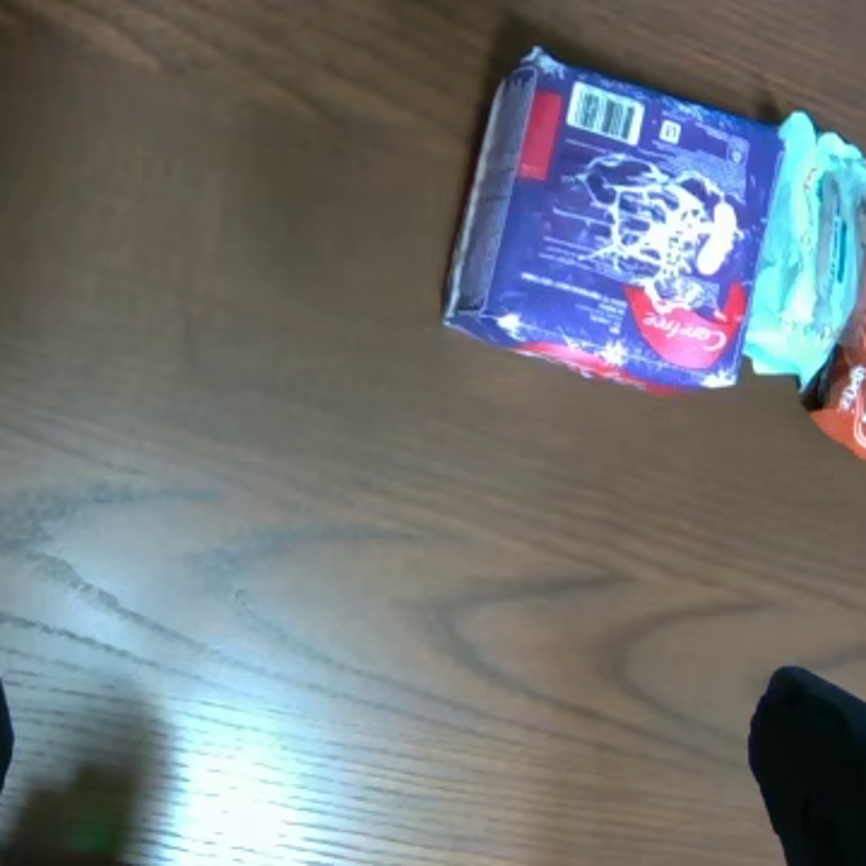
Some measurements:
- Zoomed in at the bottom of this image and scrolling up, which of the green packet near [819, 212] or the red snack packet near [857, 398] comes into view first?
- The red snack packet
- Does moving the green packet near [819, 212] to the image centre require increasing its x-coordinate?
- No
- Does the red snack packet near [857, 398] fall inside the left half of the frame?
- No
